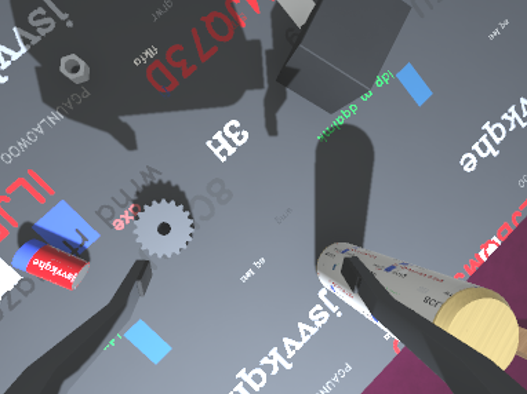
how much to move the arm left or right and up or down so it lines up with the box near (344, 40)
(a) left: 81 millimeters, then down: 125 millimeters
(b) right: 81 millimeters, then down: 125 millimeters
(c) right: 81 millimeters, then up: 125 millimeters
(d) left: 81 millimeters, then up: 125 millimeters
(c)

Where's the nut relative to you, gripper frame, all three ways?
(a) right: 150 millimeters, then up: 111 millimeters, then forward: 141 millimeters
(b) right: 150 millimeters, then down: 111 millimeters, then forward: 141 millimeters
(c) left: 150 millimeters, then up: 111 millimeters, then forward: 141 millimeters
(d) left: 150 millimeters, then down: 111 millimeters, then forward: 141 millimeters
(c)

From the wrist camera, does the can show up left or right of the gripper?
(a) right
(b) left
(a)

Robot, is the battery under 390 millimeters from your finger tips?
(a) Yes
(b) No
(a)

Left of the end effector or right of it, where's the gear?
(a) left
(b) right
(a)

